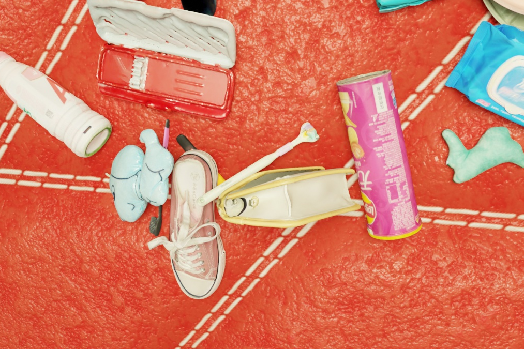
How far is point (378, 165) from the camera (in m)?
0.582
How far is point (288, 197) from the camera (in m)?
0.582
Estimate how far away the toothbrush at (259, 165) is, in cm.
63.7
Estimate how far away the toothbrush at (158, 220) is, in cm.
72.0
